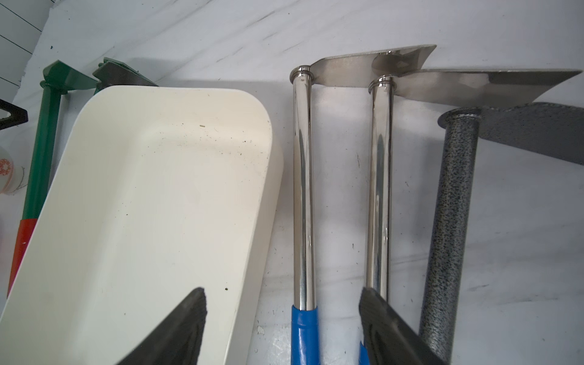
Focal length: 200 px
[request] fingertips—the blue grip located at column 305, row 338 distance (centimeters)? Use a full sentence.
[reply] Right now, the blue grip located at column 305, row 338 is 12.5 centimeters from the gripper tips.
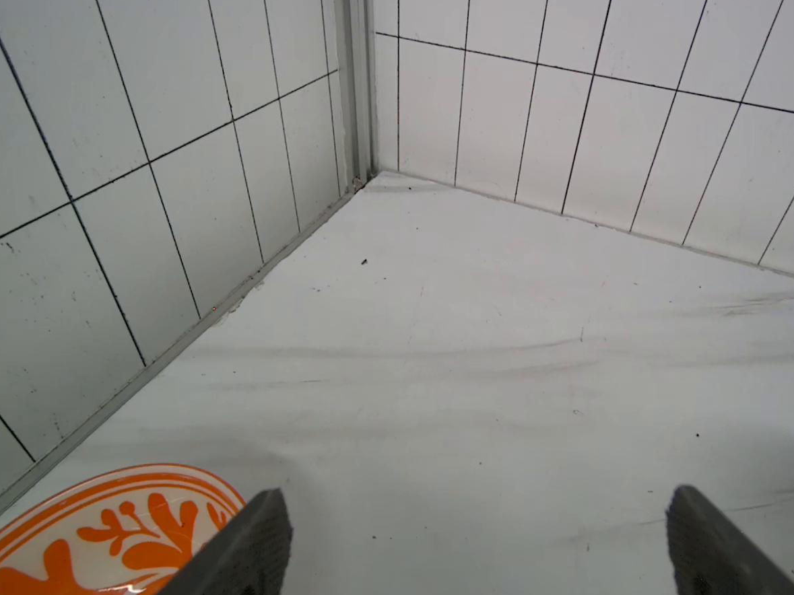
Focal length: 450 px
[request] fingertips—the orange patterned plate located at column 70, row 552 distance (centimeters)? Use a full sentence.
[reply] Right now, the orange patterned plate located at column 70, row 552 is 18.1 centimeters from the gripper tips.
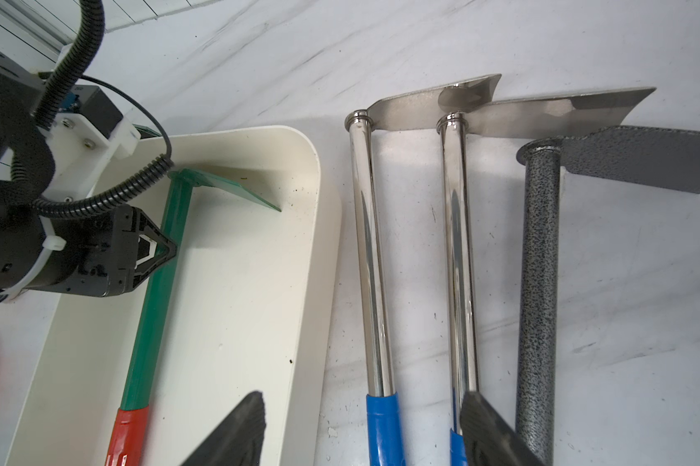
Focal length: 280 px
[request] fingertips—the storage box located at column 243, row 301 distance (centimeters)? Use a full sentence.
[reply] Right now, the storage box located at column 243, row 301 is 23.4 centimeters from the gripper tips.
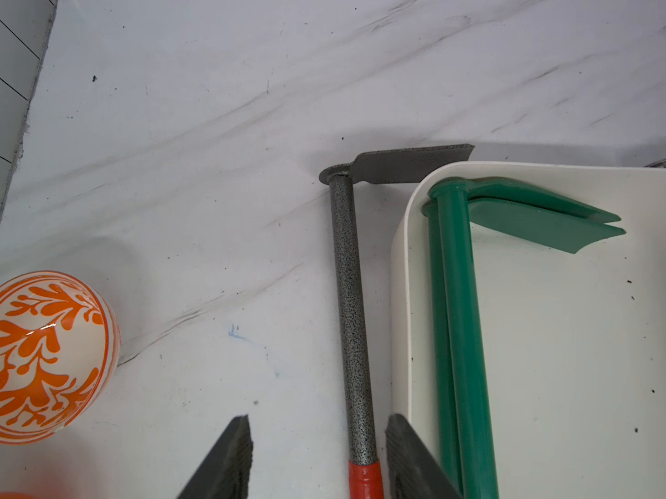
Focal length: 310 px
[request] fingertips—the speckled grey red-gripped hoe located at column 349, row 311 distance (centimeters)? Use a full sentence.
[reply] Right now, the speckled grey red-gripped hoe located at column 349, row 311 is 16.8 centimeters from the gripper tips.
